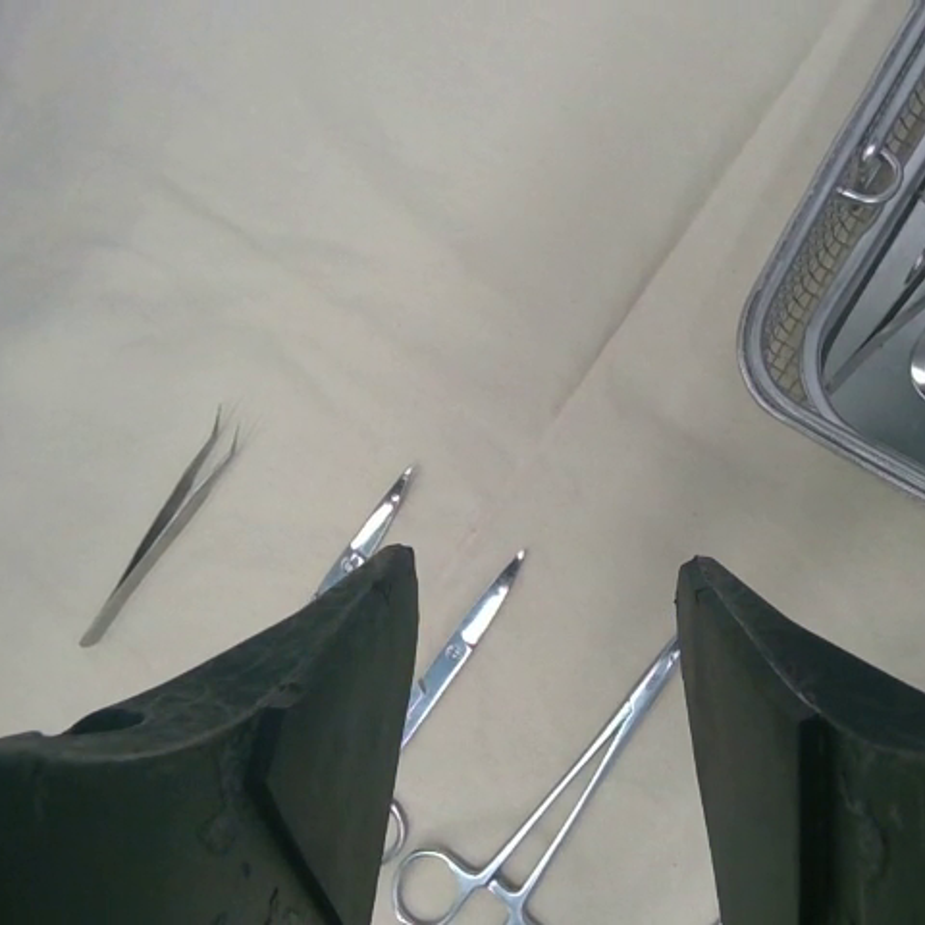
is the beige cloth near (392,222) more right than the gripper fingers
No.
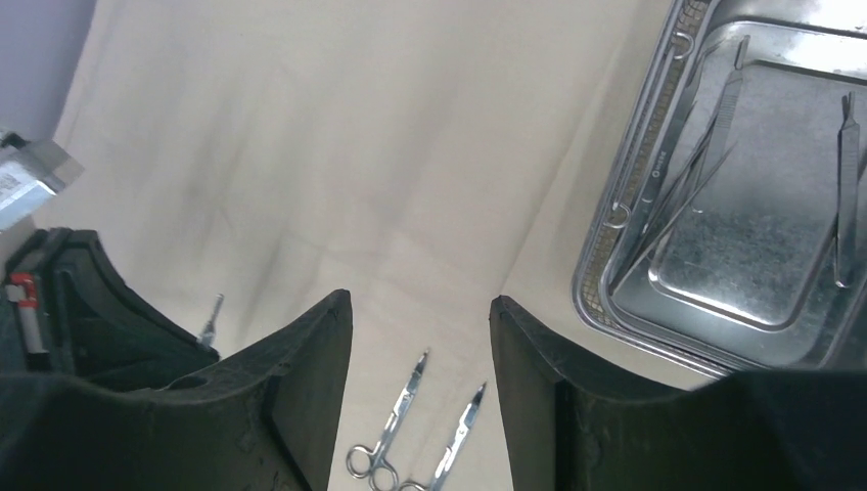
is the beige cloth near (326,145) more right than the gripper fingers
No.
